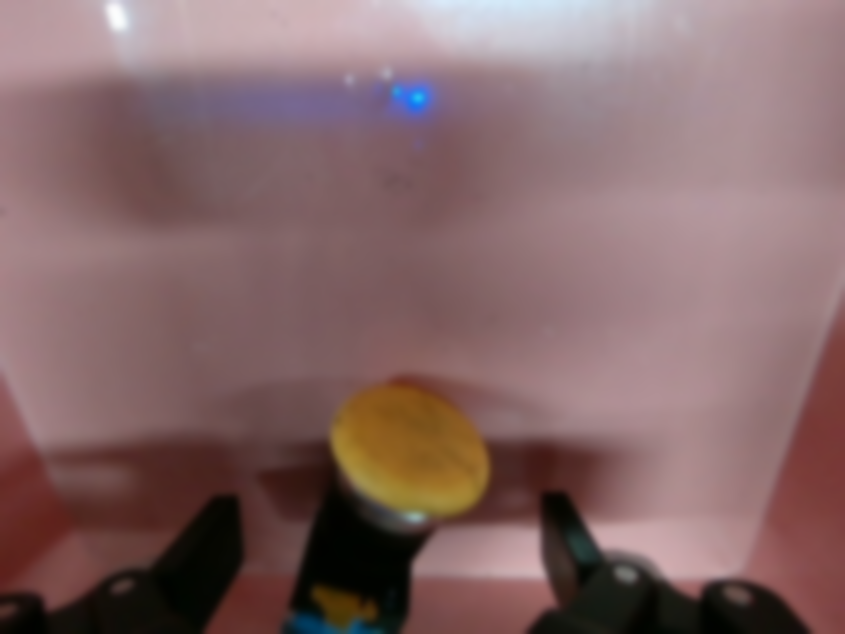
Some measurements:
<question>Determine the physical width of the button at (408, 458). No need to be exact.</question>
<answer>39 mm</answer>
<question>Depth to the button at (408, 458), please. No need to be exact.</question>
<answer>113 mm</answer>
